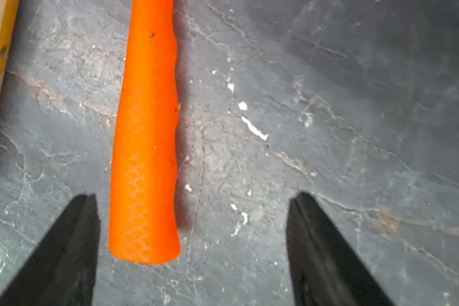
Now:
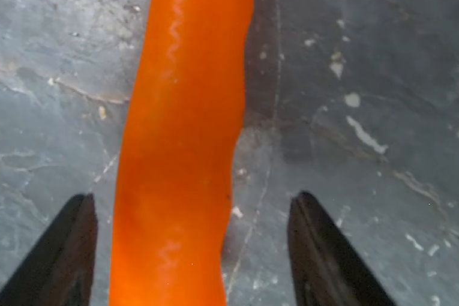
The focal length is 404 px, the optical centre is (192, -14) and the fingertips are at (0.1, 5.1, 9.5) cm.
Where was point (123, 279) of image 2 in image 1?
[117, 230]
